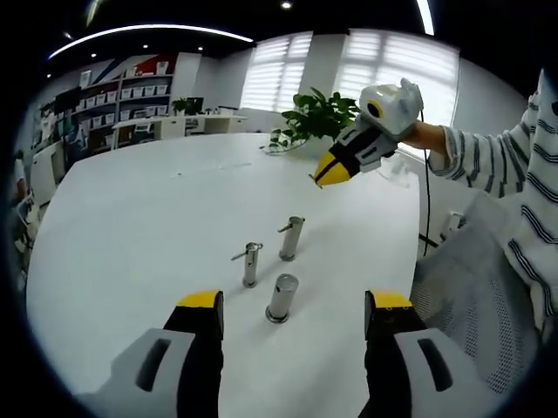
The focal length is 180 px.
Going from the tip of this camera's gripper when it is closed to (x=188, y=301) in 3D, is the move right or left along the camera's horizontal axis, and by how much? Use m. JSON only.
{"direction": "left", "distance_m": 0.060}

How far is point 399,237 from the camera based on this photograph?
394 millimetres

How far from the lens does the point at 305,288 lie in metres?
0.23

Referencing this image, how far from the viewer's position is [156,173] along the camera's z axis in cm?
41.9

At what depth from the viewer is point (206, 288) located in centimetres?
19.3

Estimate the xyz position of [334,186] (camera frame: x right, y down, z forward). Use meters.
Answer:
(0.141, -0.084, 0.584)

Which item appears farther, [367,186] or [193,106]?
[193,106]

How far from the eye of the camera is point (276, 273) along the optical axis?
0.24 m

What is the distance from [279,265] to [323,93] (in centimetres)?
293.9

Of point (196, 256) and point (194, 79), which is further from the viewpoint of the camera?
point (194, 79)

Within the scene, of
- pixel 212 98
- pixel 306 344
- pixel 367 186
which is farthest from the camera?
pixel 212 98

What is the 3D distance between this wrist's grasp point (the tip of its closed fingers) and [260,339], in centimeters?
9.0

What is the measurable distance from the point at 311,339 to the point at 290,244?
0.427ft

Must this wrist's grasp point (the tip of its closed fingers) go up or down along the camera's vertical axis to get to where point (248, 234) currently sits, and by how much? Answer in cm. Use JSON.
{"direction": "up", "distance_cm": 2.2}

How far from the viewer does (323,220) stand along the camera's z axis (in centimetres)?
38.6

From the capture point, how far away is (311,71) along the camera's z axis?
2390mm

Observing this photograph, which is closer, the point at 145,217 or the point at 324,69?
the point at 145,217

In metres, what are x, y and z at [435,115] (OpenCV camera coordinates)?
(1.832, -1.237, 1.553)

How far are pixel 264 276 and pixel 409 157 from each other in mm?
2443

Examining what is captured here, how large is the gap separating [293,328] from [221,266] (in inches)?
4.85

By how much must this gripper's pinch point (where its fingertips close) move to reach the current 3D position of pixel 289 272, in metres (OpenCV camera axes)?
(-0.006, 0.024, 0.132)

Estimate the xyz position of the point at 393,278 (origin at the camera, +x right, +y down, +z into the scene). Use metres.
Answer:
(0.177, 0.113, 0.269)

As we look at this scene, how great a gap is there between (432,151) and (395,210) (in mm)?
326

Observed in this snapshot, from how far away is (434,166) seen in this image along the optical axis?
0.25m

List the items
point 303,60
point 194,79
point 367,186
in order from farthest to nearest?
point 194,79, point 303,60, point 367,186

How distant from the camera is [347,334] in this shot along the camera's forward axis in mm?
174

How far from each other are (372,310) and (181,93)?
5629 millimetres
